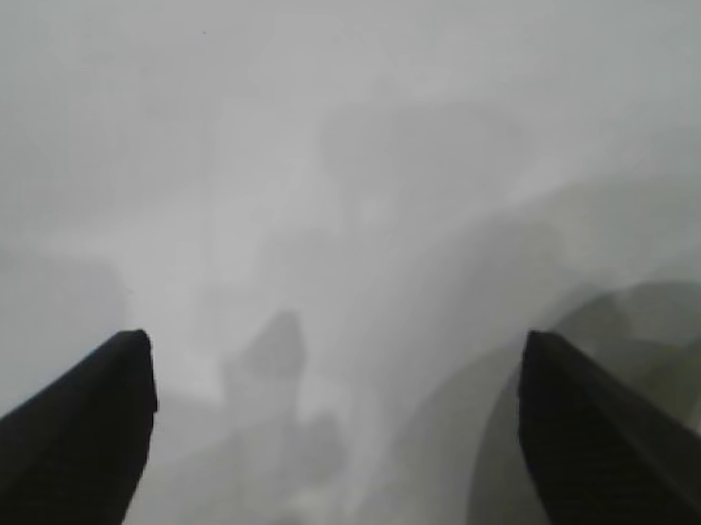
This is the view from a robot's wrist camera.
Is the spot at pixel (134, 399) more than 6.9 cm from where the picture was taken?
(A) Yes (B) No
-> A
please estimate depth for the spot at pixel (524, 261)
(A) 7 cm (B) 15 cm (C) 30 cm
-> C
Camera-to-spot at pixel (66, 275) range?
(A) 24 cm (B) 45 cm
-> A
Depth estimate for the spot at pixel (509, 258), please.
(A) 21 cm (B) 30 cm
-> B
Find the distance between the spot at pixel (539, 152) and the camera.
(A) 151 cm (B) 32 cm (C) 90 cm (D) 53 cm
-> B
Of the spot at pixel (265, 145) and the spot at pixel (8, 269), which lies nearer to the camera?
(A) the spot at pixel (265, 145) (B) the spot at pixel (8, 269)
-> B
